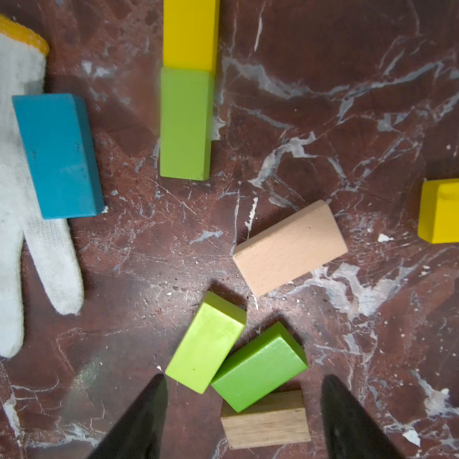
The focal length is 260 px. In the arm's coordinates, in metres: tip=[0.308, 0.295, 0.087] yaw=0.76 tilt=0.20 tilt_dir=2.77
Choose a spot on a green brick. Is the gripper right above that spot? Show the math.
Green brick: pixel (186, 124)
Going straight down, the gripper lands at: (254, 294)
Offset right in the image ≈ -0.036 m
Offset up in the image ≈ 0.088 m
Image right, in the arm's axes = (cos(yaw), sin(yaw)) = (cos(0.76), sin(0.76)) = (0.725, 0.689)
Image up, in the arm's axes = (-sin(yaw), cos(yaw)) = (-0.689, 0.725)
Move = offset right × image right + offset up × image up = -0.036 × (0.725, 0.689) + 0.088 × (-0.689, 0.725) = (-0.087, 0.039) m
New position = tip + move = (0.308, 0.295) + (-0.087, 0.039) = (0.221, 0.334) m
Distance to move = √((-0.087)² + 0.039²) = 0.095 m
Lined up (within 0.02 m)? 0.095 ≥ 0.02, so no
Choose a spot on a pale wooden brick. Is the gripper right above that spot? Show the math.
Pale wooden brick: pixel (290, 247)
Going straight down, the gripper lands at: (254, 294)
Offset right in the image ≈ 0.020 m
Offset up in the image ≈ 0.028 m
Image right, in the arm's axes = (cos(yaw), sin(yaw)) = (cos(0.76), sin(0.76)) = (0.725, 0.689)
Image up, in the arm's axes = (-sin(yaw), cos(yaw)) = (-0.689, 0.725)
Move = offset right × image right + offset up × image up = 0.020 × (0.725, 0.689) + 0.028 × (-0.689, 0.725) = (-0.005, 0.034) m
New position = tip + move = (0.308, 0.295) + (-0.005, 0.034) = (0.303, 0.329) m
Distance to move = √((-0.005)² + 0.034²) = 0.034 m
Lined up (within 0.02 m)? 0.034 ≥ 0.02, so no
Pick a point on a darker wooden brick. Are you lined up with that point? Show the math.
Darker wooden brick: pixel (267, 423)
Going straight down, the gripper lands at: (254, 294)
Offset right in the image ≈ 0.010 m
Offset up in the image ≈ -0.092 m
Image right, in the arm's axes = (cos(yaw), sin(yaw)) = (cos(0.76), sin(0.76)) = (0.725, 0.689)
Image up, in the arm's axes = (-sin(yaw), cos(yaw)) = (-0.689, 0.725)
Move = offset right × image right + offset up × image up = 0.010 × (0.725, 0.689) + (-0.092) × (-0.689, 0.725) = (0.071, -0.060) m
New position = tip + move = (0.308, 0.295) + (0.071, -0.060) = (0.379, 0.235) m
Distance to move = √(0.071² + (-0.060)²) = 0.093 m
Lined up (within 0.02 m)? 0.093 ≥ 0.02, so no
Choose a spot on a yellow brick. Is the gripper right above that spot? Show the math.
Yellow brick: pixel (190, 32)
Going straight down, the gripper lands at: (254, 294)
Offset right in the image ≈ -0.032 m
Offset up in the image ≈ 0.127 m
Image right, in the arm's axes = (cos(yaw), sin(yaw)) = (cos(0.76), sin(0.76)) = (0.725, 0.689)
Image up, in the arm's axes = (-sin(yaw), cos(yaw)) = (-0.689, 0.725)
Move = offset right × image right + offset up × image up = -0.032 × (0.725, 0.689) + 0.127 × (-0.689, 0.725) = (-0.111, 0.070) m
New position = tip + move = (0.308, 0.295) + (-0.111, 0.070) = (0.197, 0.365) m
Distance to move = √((-0.111)² + 0.070²) = 0.131 m
Lined up (within 0.02 m)? 0.131 ≥ 0.02, so no
